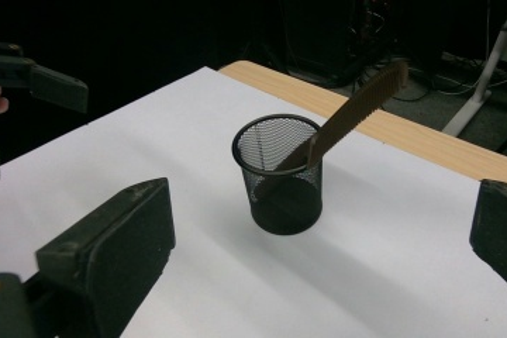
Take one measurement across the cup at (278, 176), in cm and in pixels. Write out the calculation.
True span ≈ 12.6 cm
Opposite edges: (274, 114), (283, 234)
Apparent span = √((283 − 274)² + (234 − 114)²) = 120 px
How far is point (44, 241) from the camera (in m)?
0.338
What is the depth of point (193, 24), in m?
1.401
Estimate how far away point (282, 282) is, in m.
0.293
